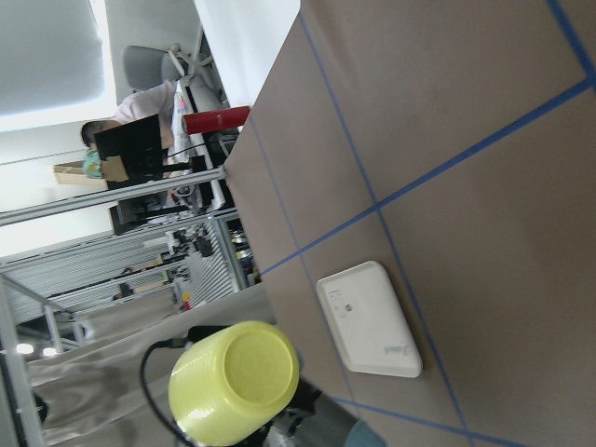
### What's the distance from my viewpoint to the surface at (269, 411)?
33.4 cm

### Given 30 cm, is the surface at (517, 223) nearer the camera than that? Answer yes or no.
no

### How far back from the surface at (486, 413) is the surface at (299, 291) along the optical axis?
65.4 cm

